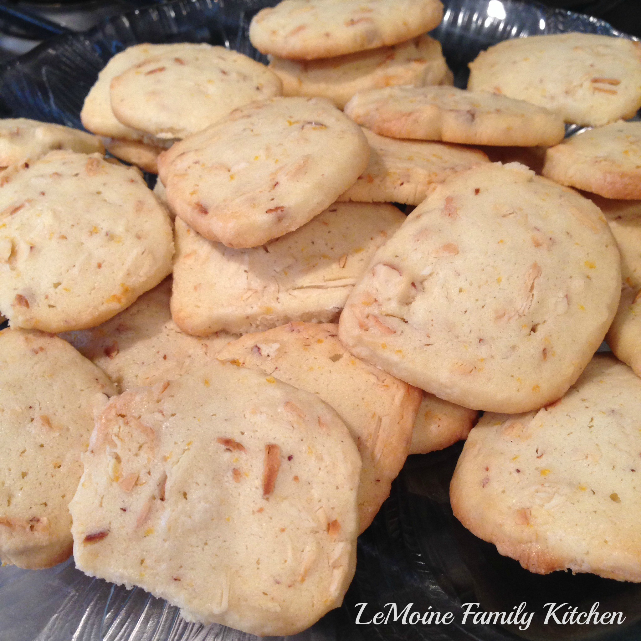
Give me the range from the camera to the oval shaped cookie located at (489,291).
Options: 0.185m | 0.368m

0.185m

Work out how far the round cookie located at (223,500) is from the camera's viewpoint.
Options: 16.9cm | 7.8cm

16.9cm

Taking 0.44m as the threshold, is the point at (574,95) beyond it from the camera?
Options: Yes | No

No

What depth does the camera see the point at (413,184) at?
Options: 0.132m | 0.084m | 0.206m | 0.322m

0.206m

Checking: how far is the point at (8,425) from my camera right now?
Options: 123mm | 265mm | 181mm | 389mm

181mm

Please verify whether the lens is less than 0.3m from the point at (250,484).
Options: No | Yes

Yes

